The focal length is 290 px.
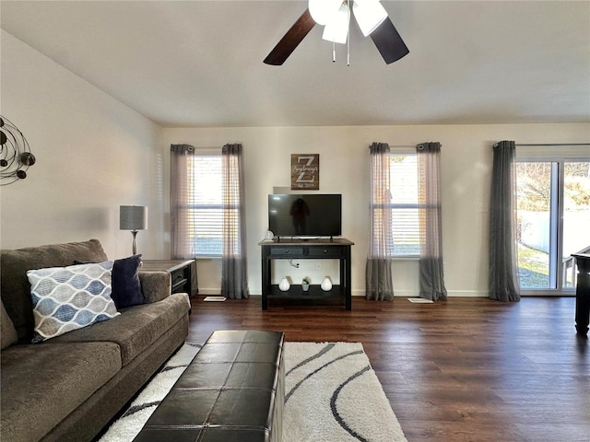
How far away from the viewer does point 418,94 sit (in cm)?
311

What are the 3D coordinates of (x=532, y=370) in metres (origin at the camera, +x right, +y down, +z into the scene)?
(1.86, 1.18, 2.24)

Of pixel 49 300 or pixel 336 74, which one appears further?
pixel 336 74

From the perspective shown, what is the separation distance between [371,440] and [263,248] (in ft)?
8.11

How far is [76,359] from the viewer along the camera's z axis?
4.67 ft

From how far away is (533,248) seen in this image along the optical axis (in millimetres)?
4254

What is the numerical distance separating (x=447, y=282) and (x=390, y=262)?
3.15 ft

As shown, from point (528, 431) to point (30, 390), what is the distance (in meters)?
2.50

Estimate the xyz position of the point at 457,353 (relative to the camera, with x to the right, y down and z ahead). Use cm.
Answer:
(144, 117, 252)

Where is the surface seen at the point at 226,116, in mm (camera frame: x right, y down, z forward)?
(-915, -1395, 3801)

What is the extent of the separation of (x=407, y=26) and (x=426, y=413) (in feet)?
8.33

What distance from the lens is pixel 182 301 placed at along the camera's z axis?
253 centimetres

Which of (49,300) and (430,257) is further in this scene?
(430,257)

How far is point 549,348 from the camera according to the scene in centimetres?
261

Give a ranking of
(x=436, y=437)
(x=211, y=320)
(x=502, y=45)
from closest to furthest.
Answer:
(x=436, y=437)
(x=502, y=45)
(x=211, y=320)

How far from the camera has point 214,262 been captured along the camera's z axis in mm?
4398

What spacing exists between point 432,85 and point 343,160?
162 cm

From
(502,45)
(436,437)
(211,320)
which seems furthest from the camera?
(211,320)

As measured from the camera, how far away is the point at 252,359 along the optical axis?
4.94 feet

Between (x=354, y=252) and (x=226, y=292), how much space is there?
200cm

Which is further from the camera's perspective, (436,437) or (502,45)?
(502,45)

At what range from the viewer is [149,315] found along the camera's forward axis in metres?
2.07

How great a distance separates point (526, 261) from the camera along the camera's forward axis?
4.27 metres
